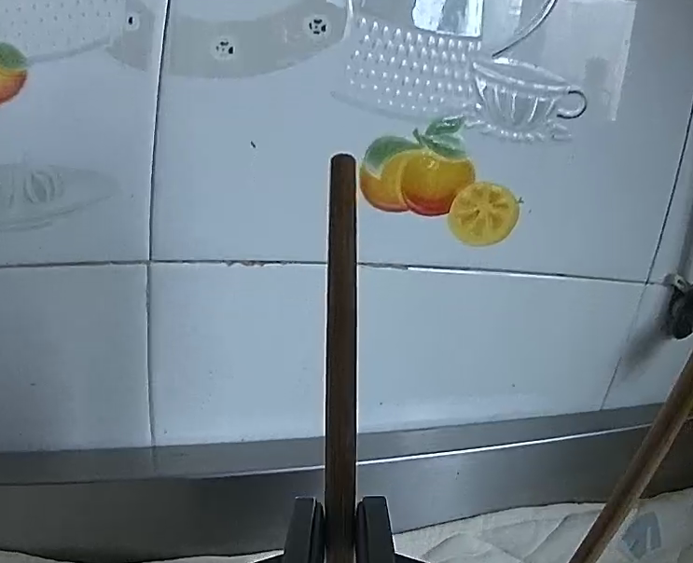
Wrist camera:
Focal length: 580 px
does the surface at (x=103, y=8) exceed 7 inches in distance from the camera
Answer yes or no.
yes
Camera-wise, the surface at (x=183, y=218) or the surface at (x=603, y=361), which is closer?
the surface at (x=183, y=218)
Quick one: depth of the surface at (x=24, y=324)? No need to be exact.
10 inches
How far away from the viewer does the surface at (x=392, y=440) sit? No need to be exact.
13 inches
Say whether the surface at (x=482, y=6) is located less than 8.2 inches from the camera that shot this. Answer yes or no.
no
How far is the surface at (x=103, y=8) located from the surface at (x=482, y=6)? No need to be exact.
7 inches
